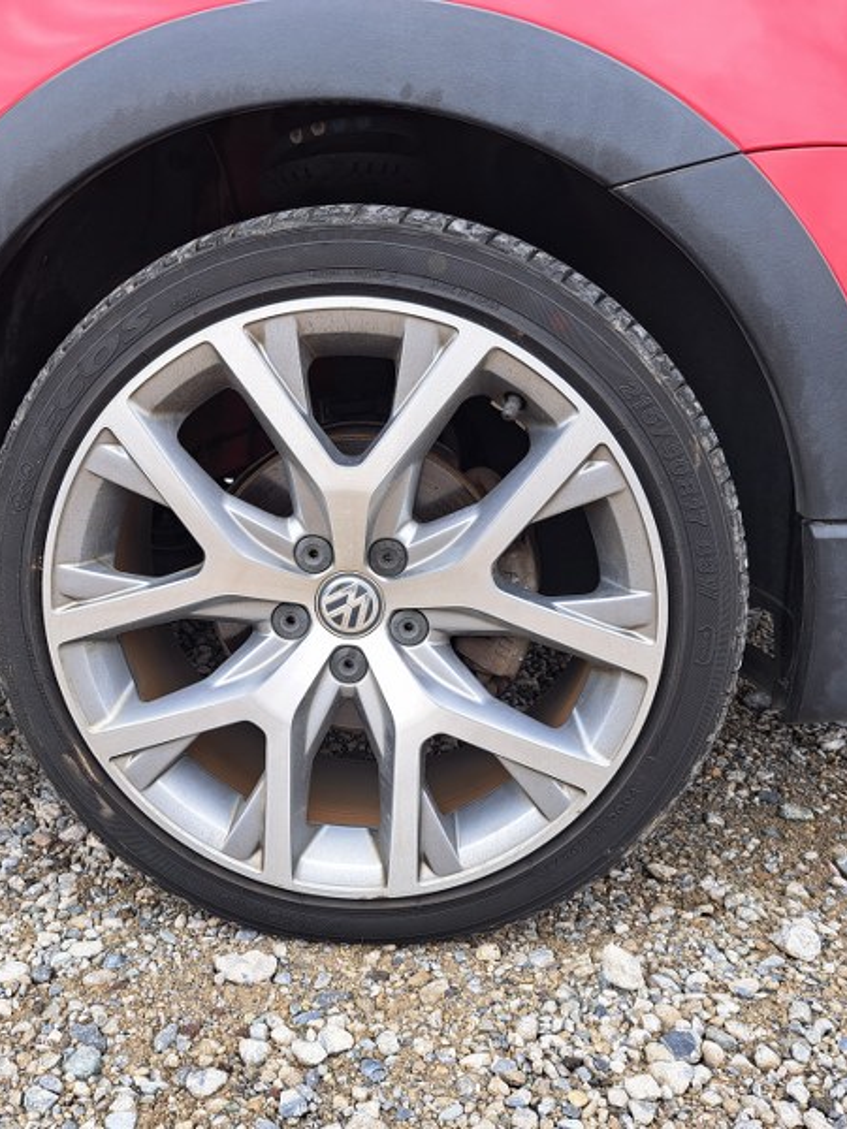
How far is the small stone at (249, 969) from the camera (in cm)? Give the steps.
Edges: (216, 973), (278, 963)
Actual span: about 4.9 cm
Apparent span = sqrt((278 - 216)^2 + (973 - 963)^2) = 63 px
Focal length: about 1040 px
Distance from the camera = focal length * actual span / apparent span = 1040 * 4.9 / 63 = 80.9 cm
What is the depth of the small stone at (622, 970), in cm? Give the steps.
Edges: (622, 947), (622, 990)
Actual span: about 3.4 cm
Apparent span = 990 - 947 = 43 px
Distance from the camera = focal length * actual span / apparent span = 1040 * 3.4 / 43 = 82.2 cm
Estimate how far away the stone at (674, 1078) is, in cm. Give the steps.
Edges: (648, 1072), (694, 1072)
Actual span: about 3.1 cm
Apparent span = 694 - 648 = 46 px
Distance from the camera = focal length * actual span / apparent span = 1040 * 3.1 / 46 = 70.1 cm
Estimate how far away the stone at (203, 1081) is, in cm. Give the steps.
Edges: (184, 1085), (228, 1079)
Actual span: about 3.0 cm
Apparent span = sqrt((228 - 184)^2 + (1085 - 1079)^2) = 44 px
Distance from the camera = focal length * actual span / apparent span = 1040 * 3.0 / 44 = 70.9 cm
